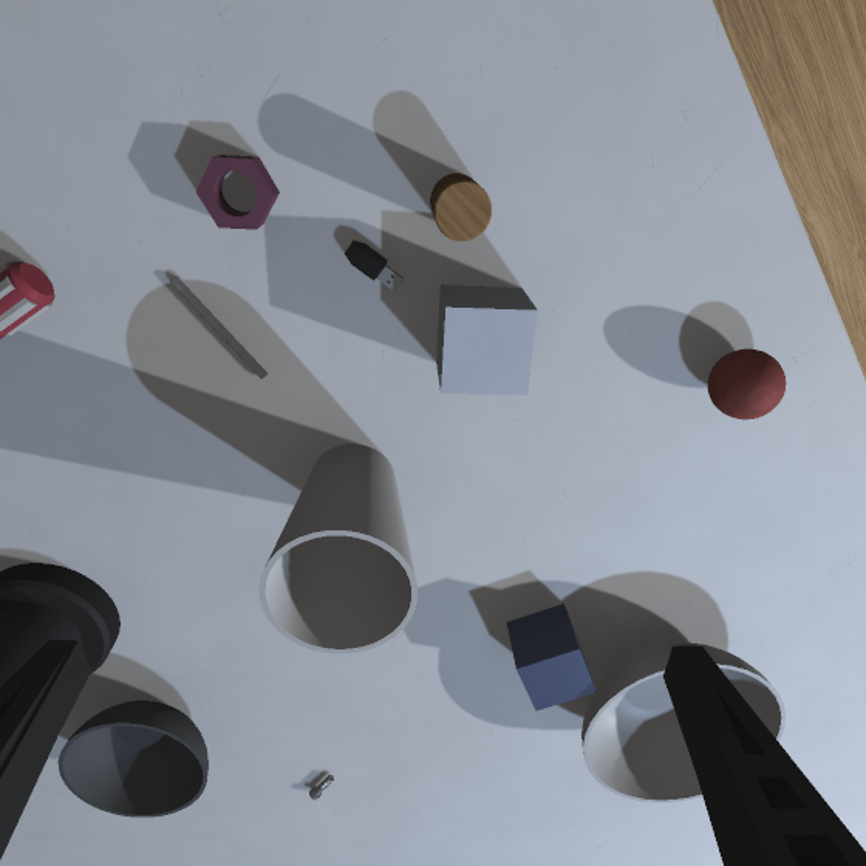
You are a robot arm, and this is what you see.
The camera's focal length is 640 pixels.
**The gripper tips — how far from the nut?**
About 26.6 cm.

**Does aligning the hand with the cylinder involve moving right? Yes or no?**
Yes.

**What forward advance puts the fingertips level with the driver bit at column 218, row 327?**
About 24.6 cm.

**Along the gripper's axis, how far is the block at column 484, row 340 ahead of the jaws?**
About 21.4 cm.

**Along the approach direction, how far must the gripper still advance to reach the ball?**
About 22.7 cm.

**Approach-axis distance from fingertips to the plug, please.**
About 24.8 cm.

